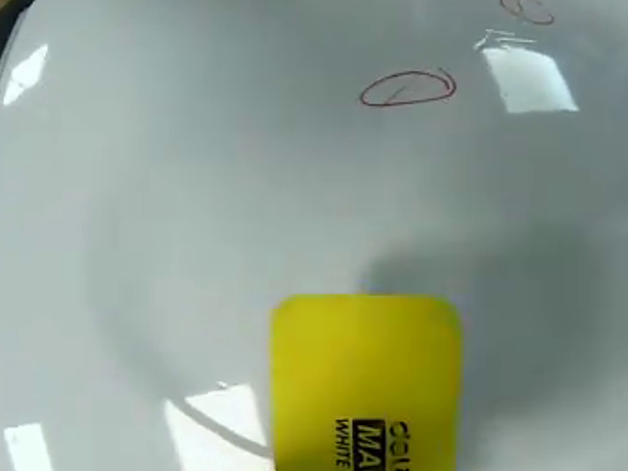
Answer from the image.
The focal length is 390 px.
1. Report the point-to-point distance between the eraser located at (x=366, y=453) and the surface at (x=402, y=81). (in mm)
184 mm.
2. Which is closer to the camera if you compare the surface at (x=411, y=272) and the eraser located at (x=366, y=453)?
The eraser located at (x=366, y=453).
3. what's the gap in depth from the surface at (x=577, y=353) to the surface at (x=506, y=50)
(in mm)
46 mm.
